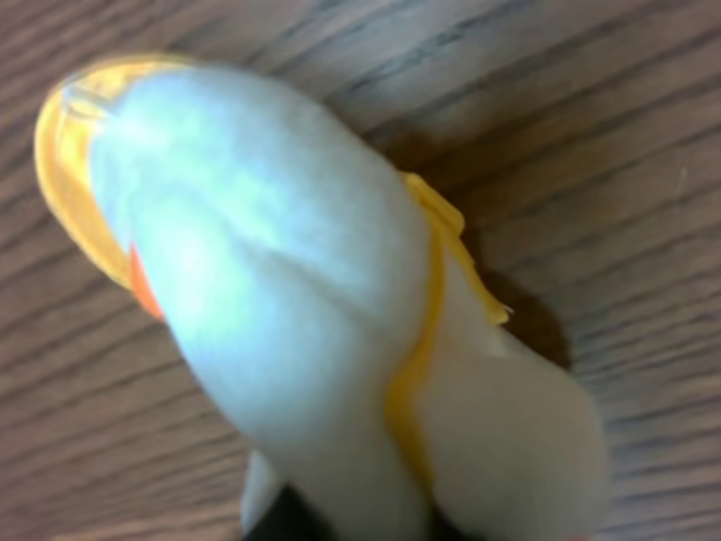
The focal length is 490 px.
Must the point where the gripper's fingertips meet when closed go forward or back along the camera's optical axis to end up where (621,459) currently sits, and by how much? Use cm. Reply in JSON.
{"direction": "forward", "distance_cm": 3.3}

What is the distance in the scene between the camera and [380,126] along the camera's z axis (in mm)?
111

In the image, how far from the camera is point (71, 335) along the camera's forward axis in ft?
0.470

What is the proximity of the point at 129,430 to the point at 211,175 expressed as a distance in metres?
0.093

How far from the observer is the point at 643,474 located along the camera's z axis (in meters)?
0.128

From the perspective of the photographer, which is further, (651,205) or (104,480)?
(104,480)

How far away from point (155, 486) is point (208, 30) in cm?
13.4

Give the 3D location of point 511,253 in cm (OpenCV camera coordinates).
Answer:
(3.6, -0.4, 11.5)

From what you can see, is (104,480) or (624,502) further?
(104,480)

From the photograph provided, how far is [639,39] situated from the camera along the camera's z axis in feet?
0.320

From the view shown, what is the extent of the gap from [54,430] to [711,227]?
0.192 m

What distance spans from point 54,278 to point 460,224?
0.112 m

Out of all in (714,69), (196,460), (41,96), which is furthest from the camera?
(196,460)

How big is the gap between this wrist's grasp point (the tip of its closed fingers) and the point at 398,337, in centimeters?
2.2

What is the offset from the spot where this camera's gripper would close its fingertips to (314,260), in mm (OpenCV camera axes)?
(-13, -36, 4)

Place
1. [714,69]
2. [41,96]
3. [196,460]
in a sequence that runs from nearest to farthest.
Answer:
1. [714,69]
2. [41,96]
3. [196,460]

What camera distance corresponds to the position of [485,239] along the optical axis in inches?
4.53

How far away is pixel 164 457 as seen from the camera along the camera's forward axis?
15.2cm

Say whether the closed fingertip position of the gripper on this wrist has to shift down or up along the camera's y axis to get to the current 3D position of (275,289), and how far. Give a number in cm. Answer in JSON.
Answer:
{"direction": "up", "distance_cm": 3.1}

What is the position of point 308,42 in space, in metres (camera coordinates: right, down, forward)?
(-0.011, -0.051, 0.108)

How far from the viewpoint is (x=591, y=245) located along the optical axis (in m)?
0.112

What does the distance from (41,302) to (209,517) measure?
0.273 feet

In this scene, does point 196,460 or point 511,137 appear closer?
point 511,137

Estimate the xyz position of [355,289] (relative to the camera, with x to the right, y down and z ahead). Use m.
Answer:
(-0.001, 0.004, 0.099)

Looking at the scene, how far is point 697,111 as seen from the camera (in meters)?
0.100

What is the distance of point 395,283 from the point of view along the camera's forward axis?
0.331 feet
